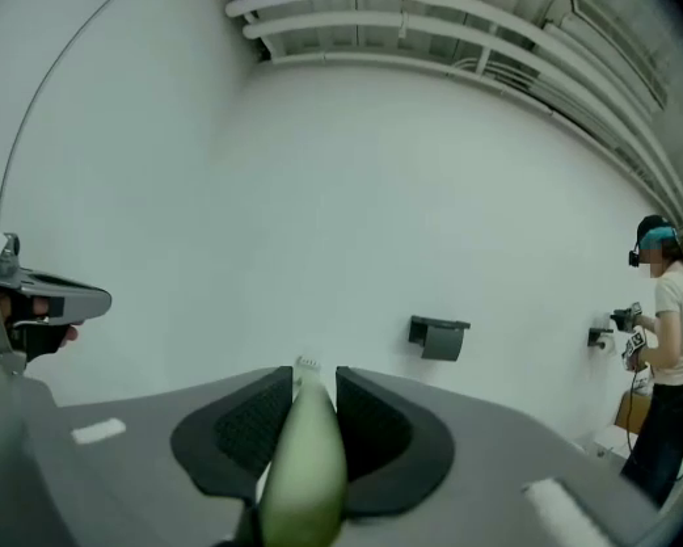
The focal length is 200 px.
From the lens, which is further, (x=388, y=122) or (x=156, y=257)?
(x=388, y=122)

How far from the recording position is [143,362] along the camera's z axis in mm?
555

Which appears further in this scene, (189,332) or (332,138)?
(332,138)

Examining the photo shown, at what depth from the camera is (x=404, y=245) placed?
723 millimetres

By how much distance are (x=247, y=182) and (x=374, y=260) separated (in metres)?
0.650

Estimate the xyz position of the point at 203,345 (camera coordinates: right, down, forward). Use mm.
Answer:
(-565, 307, 680)

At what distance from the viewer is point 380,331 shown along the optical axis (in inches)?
26.82

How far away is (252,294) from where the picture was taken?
709 millimetres

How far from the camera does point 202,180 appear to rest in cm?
79.5

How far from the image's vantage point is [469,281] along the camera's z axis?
2.292 ft

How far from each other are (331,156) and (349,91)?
48.8 centimetres

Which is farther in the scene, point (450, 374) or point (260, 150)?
point (260, 150)

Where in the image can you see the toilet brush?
(303, 486)

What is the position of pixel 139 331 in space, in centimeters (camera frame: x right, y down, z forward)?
(-80.5, 24.2, 54.4)

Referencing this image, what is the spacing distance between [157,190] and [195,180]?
0.817ft

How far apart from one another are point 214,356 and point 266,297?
0.343 meters

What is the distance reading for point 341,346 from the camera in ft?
2.216

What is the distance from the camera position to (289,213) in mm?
752
